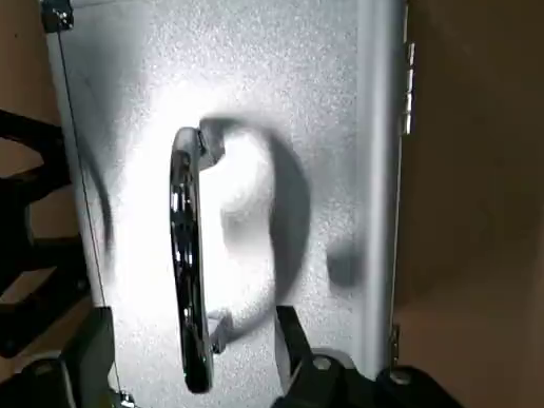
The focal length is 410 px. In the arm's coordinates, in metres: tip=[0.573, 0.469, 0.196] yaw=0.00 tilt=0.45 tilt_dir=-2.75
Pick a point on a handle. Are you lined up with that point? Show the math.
Handle: at (186, 259)
Where the gripper would land: (196, 319)
Gap right in the image ≈ -0.001 m
Gap up in the image ≈ 0.027 m
Image right, in the arm's axes = (cos(yaw), sin(yaw)) = (cos(0.00), sin(0.00)) = (1.000, 0.000)
Image up, in the arm's axes = (-sin(yaw), cos(yaw)) = (0.000, 1.000)
Move = gap right * image right + gap up * image up = -0.001 * (1.000, 0.000) + 0.027 * (0.000, 1.000) = (-0.001, 0.027) m
Target = tip + move = (0.573, 0.469) + (-0.001, 0.027) = (0.572, 0.496) m
Length of the move = sqrt((-0.001)^2 + 0.027^2) = 0.027 m
Lined up (within 0.02 m)? 0.027 >= 0.02, so no
